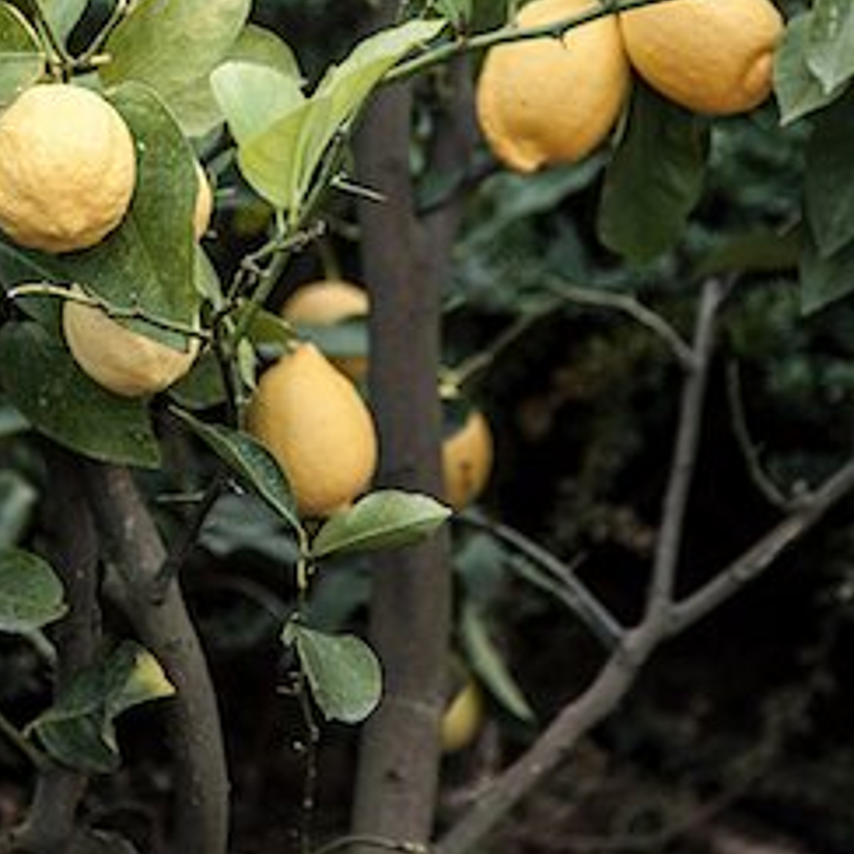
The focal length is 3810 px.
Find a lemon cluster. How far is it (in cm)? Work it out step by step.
Pixel: (607, 50)
Edges: (477, 113), (778, 12)
Size in the image = sqrt((778 - 477)^2 + (113 - 12)^2) = 317 px
Real size ≈ 13.5 cm
Distance from the camera = focal length * real size / size in the image = 3810 * 13.5 / 317 = 162.3 cm
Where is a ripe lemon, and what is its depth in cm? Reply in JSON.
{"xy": [554, 85], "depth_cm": 161.4}
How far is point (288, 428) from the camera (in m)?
1.607
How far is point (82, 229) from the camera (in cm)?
138.2
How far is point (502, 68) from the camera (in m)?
1.638
